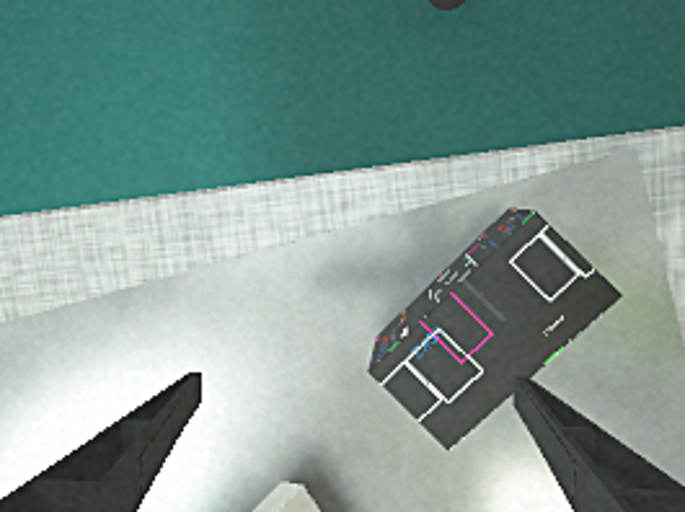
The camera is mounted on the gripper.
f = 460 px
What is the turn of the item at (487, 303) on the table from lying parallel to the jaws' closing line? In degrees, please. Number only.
47
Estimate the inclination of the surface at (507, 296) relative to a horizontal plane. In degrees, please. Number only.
0
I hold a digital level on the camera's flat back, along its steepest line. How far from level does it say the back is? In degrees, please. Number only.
11
